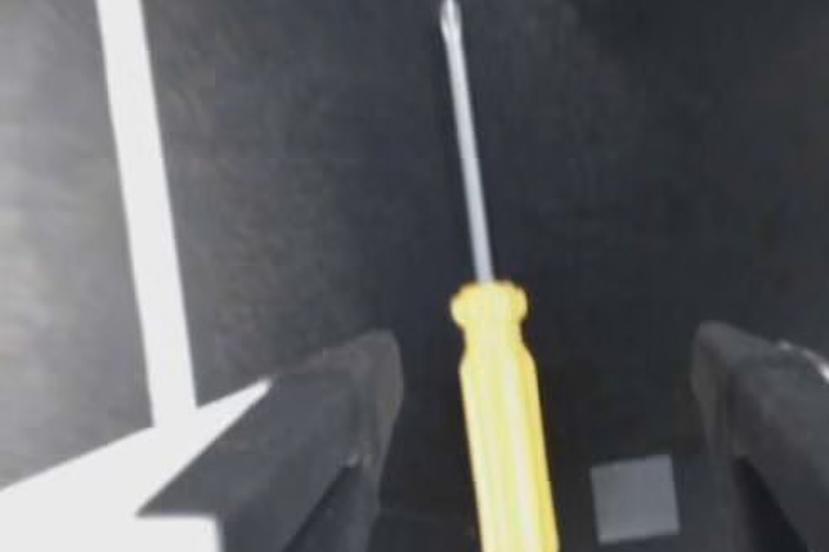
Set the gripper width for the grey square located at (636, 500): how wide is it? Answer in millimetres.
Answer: Around 21 mm, I'd say.
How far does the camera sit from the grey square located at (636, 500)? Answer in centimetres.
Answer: It's about 27 cm away.
